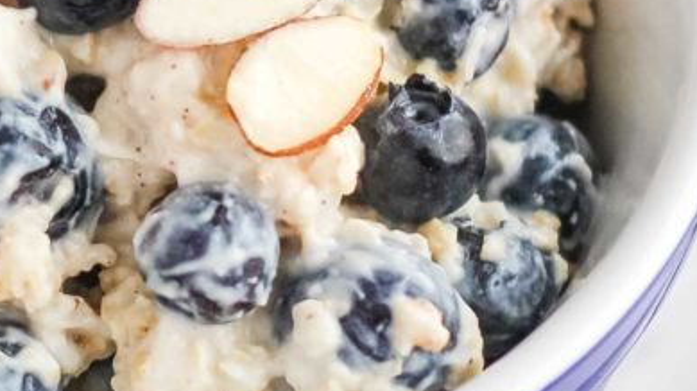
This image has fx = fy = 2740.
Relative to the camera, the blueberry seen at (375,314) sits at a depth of 211 millimetres.
